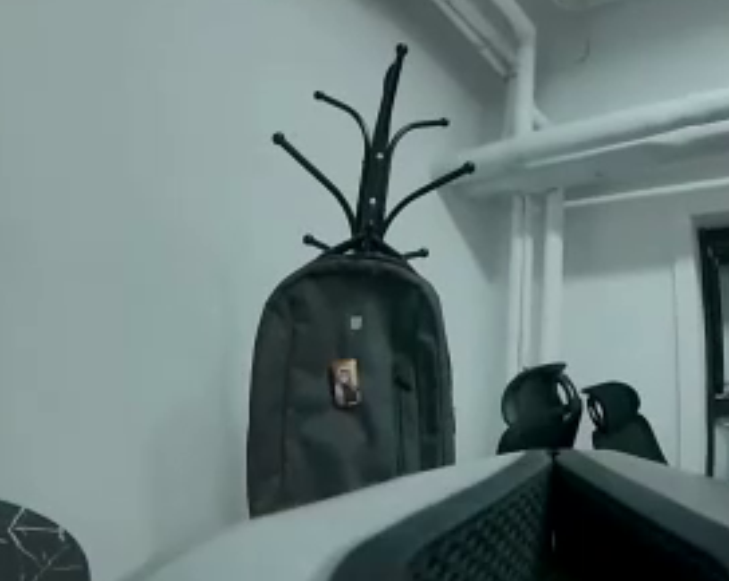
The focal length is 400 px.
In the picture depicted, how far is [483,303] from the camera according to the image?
220.0 centimetres

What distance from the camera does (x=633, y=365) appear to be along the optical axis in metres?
1.51

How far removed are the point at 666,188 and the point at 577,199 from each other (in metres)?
0.46

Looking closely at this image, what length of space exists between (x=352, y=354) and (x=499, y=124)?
2.20 meters

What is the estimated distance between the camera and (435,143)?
198.5 centimetres

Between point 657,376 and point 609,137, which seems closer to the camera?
point 609,137

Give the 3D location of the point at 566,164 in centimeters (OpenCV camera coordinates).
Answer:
(82.4, -54.8, 151.7)

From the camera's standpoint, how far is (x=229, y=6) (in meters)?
1.31

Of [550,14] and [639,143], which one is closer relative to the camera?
[639,143]

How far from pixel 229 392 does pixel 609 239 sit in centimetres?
168.6

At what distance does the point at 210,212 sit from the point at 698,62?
207.8 cm

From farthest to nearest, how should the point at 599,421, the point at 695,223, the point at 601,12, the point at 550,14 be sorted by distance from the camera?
the point at 550,14
the point at 601,12
the point at 695,223
the point at 599,421

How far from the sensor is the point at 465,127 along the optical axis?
7.014 ft

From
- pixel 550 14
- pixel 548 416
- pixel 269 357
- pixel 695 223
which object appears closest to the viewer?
pixel 269 357

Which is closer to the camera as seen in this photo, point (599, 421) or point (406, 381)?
point (406, 381)

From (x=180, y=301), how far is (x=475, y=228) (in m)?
1.51

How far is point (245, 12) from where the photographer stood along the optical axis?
1343 millimetres

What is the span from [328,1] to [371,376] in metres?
1.60

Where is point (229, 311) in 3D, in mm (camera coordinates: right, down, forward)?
(-418, 67, 1346)

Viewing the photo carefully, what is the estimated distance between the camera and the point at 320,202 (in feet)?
5.14

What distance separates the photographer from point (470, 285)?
2.13 meters

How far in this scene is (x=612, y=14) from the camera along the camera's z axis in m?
1.60

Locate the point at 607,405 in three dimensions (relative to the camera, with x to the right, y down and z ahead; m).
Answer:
(0.785, 0.421, 1.183)
